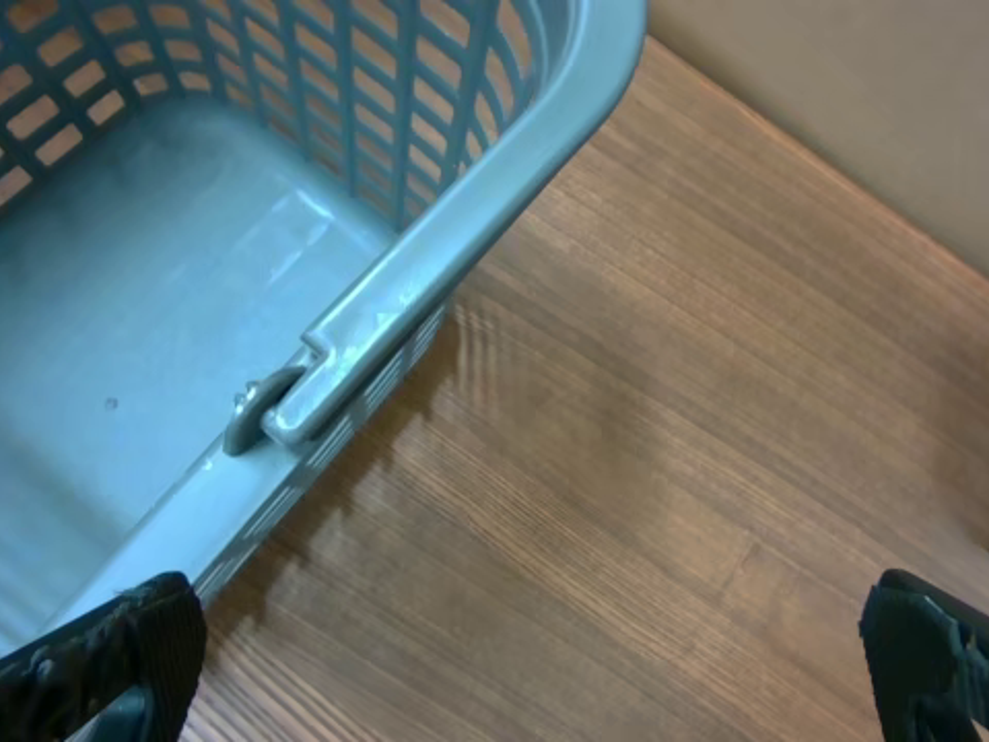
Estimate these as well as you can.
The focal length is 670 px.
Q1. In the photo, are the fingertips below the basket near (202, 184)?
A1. Yes.

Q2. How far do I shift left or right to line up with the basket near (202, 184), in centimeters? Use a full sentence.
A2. Centering the tool tip on the basket near (202, 184) calls for a sideways translation of 20.4 centimeters left.

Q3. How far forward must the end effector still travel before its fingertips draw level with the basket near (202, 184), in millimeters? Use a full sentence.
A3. The forward offset of the basket near (202, 184) from the gripper's fingertips along the gripper's pointing direction is 342 millimeters.

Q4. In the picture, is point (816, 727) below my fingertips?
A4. Yes.

